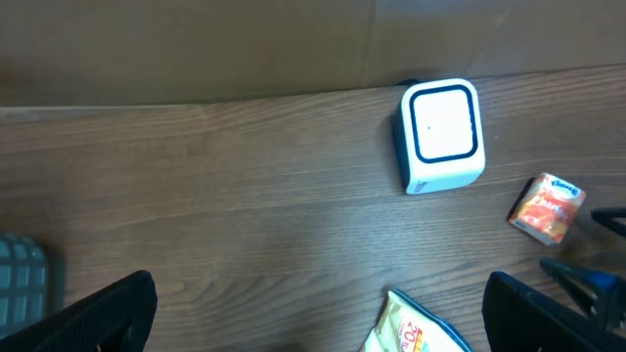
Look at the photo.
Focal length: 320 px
**Question:** Along the gripper's pointing direction, would the orange carton at <546, 209> lie beyond a 20 cm advance?
**Answer:** Yes.

**Question:** Sideways distance, fingertips to the orange carton at <546, 209>?
**Answer:** Right: 27.8 cm.

